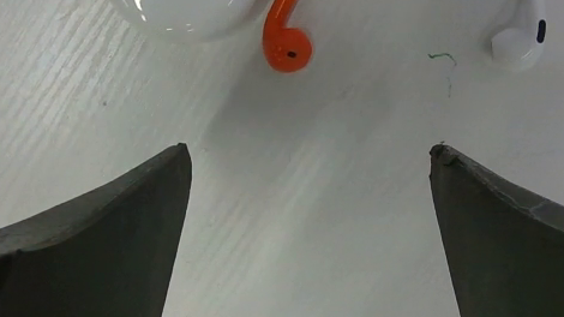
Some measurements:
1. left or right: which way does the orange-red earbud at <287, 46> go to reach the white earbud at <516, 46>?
right
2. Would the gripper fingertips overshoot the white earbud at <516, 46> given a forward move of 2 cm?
No.
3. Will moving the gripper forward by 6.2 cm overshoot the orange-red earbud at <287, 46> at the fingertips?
Yes.
